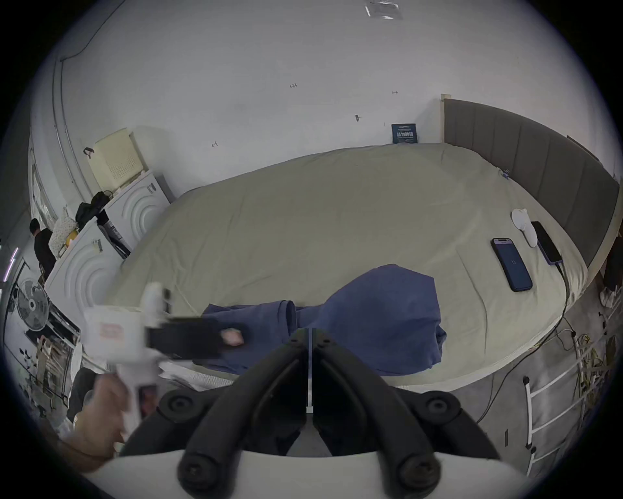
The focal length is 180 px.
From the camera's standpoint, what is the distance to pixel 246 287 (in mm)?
380

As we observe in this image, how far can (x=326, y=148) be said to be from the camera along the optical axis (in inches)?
42.78

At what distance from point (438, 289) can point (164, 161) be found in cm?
185.4

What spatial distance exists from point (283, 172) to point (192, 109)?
0.889 metres

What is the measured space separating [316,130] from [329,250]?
0.966 meters

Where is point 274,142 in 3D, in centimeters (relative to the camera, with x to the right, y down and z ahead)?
(-24.4, -70.4, 106.5)

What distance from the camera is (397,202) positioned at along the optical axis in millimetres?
483

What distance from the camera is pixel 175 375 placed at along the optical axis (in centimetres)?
28.2

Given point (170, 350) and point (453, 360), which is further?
point (453, 360)

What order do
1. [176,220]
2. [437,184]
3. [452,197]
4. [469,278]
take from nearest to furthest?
1. [469,278]
2. [452,197]
3. [437,184]
4. [176,220]

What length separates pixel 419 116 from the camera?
2.845 ft

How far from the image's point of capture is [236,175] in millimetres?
1221

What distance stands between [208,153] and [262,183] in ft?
2.261

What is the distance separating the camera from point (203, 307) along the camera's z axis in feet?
1.193

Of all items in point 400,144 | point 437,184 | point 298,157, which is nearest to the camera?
point 437,184

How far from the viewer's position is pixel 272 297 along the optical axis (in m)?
0.348

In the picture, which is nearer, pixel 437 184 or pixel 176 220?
pixel 437 184

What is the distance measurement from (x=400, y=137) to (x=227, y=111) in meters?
1.151

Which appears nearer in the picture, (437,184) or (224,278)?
(224,278)

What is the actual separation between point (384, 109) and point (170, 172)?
1.685 metres

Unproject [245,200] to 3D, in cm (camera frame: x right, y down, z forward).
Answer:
(-27.6, -20.6, 72.1)

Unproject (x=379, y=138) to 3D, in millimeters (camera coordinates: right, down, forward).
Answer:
(446, -729, 1012)

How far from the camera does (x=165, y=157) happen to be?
1073 millimetres
